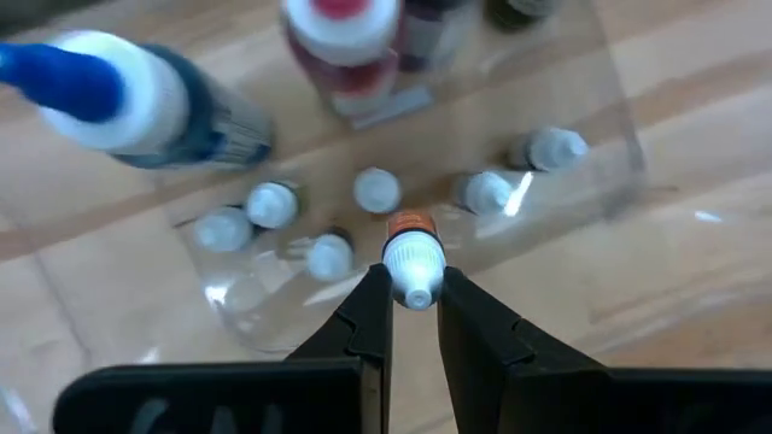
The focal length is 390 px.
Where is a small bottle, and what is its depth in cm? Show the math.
Location: (414, 261)
Opposite edges: (387, 268), (443, 250)
Size in the image = sqrt((443 - 387)**2 + (268 - 250)**2) = 59 px
Actual size ~ 1.6 cm
Depth = focal length * actual size / size in the image = 390 * 1.6 / 59 = 10.6 cm
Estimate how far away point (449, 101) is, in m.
0.188
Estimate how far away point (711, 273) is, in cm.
20.5
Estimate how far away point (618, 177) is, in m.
0.197
